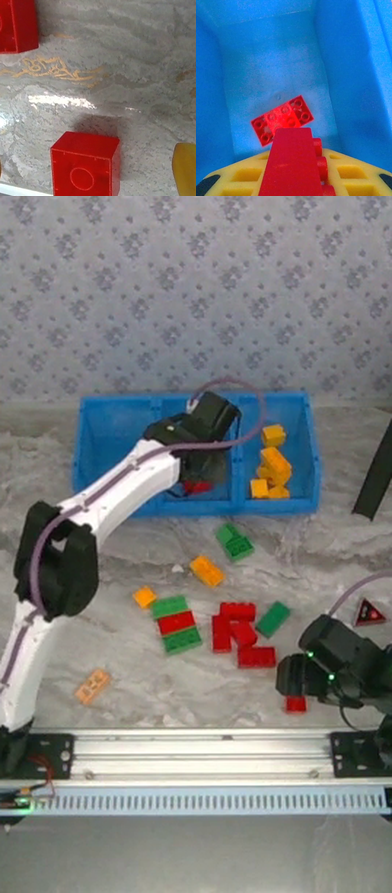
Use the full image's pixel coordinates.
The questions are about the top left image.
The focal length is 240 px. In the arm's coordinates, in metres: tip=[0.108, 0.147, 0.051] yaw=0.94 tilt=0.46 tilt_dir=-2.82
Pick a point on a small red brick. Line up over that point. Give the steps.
Small red brick: at (84, 179)
Going straight down, the gripper lands at: (114, 119)
Gap right in the image ≈ -0.009 m
Gap up in the image ≈ -0.025 m
Image right, in the arm's axes = (cos(yaw), sin(yaw)) = (cos(0.94), sin(0.94)) = (0.590, 0.808)
Image up, in the arm's axes = (-sin(yaw), cos(yaw)) = (-0.808, 0.590)
Move = gap right × image right + gap up × image up = -0.009 × (0.590, 0.808) + (-0.025) × (-0.808, 0.590) = (0.015, -0.022) m
Goal = tip + move = (0.108, 0.147) + (0.015, -0.022) = (0.123, 0.125) m
Distance to move = √(0.015² + (-0.022)²) = 0.027 m
Already lined up (within 0.02 m)? 0.027 ≥ 0.02, so no
